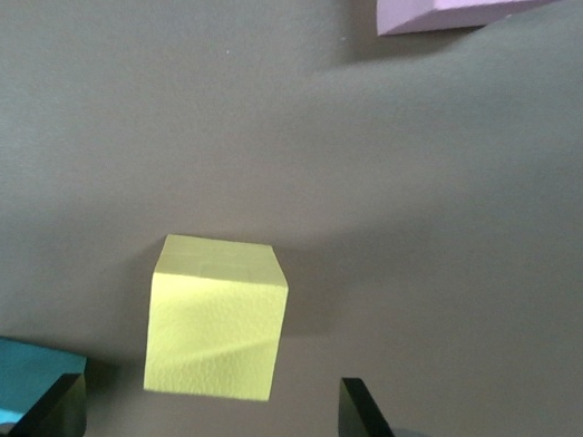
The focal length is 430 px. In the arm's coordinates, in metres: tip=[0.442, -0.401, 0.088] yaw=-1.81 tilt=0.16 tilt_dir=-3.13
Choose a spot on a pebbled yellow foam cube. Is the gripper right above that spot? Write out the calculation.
Pebbled yellow foam cube: pixel (217, 302)
Going straight down, the gripper lands at: (214, 351)
Error right in the picture ~ 0.002 m
Error up in the picture ~ 0.024 m
Picture right, in the arm's axes = (cos(yaw), sin(yaw)) = (cos(-1.81), sin(-1.81)) = (-0.237, -0.972)
Picture up, in the arm's axes = (-sin(yaw), cos(yaw)) = (0.972, -0.237)
Move = error right * picture right + error up * picture up = 0.002 * (-0.237, -0.972) + 0.024 * (0.972, -0.237) = (0.023, -0.008) m
Target = tip + move = (0.442, -0.401) + (0.023, -0.008) = (0.465, -0.409) m
Distance to move = sqrt(0.023**2 + (-0.008)**2) = 0.024 m
Lined up (within 0.02 m)? 0.024 >= 0.02, so no
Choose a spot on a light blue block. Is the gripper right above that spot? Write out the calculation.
Light blue block: pixel (7, 375)
Going straight down, the gripper lands at: (214, 351)
Error right in the picture ~ -0.114 m
Error up in the picture ~ -0.028 m
Picture right, in the arm's axes = (cos(yaw), sin(yaw)) = (cos(-1.81), sin(-1.81)) = (-0.237, -0.972)
Picture up, in the arm's axes = (-sin(yaw), cos(yaw)) = (0.972, -0.237)
Move = error right * picture right + error up * picture up = -0.114 * (-0.237, -0.972) + (-0.028) * (0.972, -0.237) = (0.000, 0.117) m
Target = tip + move = (0.442, -0.401) + (0.000, 0.117) = (0.442, -0.284) m
Distance to move = sqrt(0.000**2 + 0.117**2) = 0.117 m
Lined up (within 0.02 m)? 0.117 >= 0.02, so no
